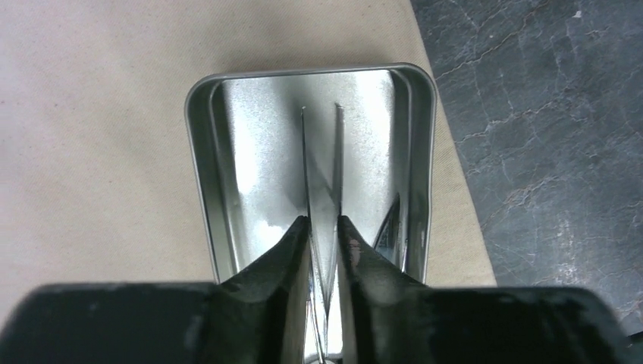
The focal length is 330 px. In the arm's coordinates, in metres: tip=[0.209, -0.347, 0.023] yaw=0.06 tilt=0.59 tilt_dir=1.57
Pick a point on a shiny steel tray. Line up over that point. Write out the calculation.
Shiny steel tray: at (249, 109)
Going straight down, the gripper lands at: (321, 215)
Gap right in the image ≈ -0.031 m
Gap up in the image ≈ 0.051 m
Image right, in the arm's axes = (cos(yaw), sin(yaw)) = (cos(0.06), sin(0.06)) = (0.998, 0.060)
Image up, in the arm's axes = (-sin(yaw), cos(yaw)) = (-0.060, 0.998)
Move = gap right × image right + gap up × image up = -0.031 × (0.998, 0.060) + 0.051 × (-0.060, 0.998) = (-0.034, 0.049) m
Target = tip + move = (0.209, -0.347) + (-0.034, 0.049) = (0.175, -0.298) m
Distance to move = √((-0.034)² + 0.049²) = 0.060 m
Lined up already (within 0.02 m)? 0.060 ≥ 0.02, so no
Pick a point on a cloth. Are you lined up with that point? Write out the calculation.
Cloth: at (105, 60)
Going straight down, the gripper lands at: (321, 215)
Gap right in the image ≈ -0.086 m
Gap up in the image ≈ 0.071 m
Image right, in the arm's axes = (cos(yaw), sin(yaw)) = (cos(0.06), sin(0.06)) = (0.998, 0.060)
Image up, in the arm's axes = (-sin(yaw), cos(yaw)) = (-0.060, 0.998)
Move = gap right × image right + gap up × image up = -0.086 × (0.998, 0.060) + 0.071 × (-0.060, 0.998) = (-0.090, 0.066) m
Target = tip + move = (0.209, -0.347) + (-0.090, 0.066) = (0.119, -0.281) m
Distance to move = √((-0.090)² + 0.066²) = 0.112 m
Lined up (within 0.02 m)? 0.112 ≥ 0.02, so no
